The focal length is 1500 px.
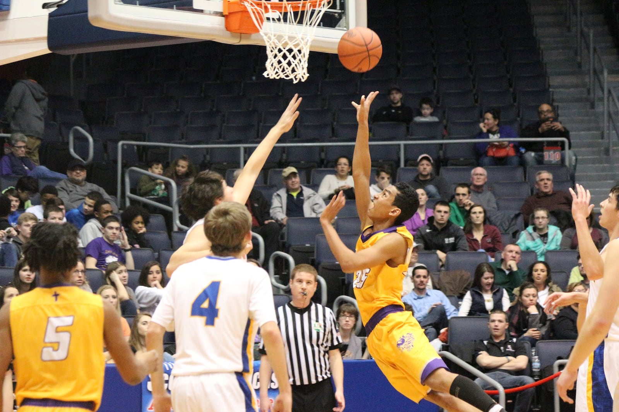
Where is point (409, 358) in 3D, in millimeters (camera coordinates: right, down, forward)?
(605, 924, 9049)

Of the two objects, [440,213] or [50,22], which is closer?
[50,22]

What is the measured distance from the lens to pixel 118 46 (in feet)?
42.6

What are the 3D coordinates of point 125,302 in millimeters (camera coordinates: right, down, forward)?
(-1853, 968, 15061)

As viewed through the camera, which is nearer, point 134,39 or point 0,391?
point 0,391

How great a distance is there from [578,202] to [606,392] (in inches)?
41.5

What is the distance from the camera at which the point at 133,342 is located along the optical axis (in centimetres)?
1311

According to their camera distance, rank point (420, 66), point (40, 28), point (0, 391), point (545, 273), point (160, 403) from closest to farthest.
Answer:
point (0, 391) → point (160, 403) → point (40, 28) → point (545, 273) → point (420, 66)

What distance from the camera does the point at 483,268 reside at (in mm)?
16083

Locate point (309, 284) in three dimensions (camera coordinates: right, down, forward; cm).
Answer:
(0, 63, 1202)

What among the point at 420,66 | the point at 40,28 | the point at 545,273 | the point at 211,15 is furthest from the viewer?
the point at 420,66

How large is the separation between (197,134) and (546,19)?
30.4ft

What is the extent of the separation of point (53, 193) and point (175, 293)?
1175cm

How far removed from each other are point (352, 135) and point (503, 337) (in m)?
10.5

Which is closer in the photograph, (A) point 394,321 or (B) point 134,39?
(A) point 394,321

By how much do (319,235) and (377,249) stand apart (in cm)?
886

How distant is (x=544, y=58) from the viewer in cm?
2967

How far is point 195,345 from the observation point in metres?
6.51

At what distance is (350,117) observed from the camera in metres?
26.1

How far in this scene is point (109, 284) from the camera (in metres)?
15.2

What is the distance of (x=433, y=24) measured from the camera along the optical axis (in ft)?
102

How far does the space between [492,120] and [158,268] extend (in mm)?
9098

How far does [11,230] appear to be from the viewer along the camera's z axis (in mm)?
16317
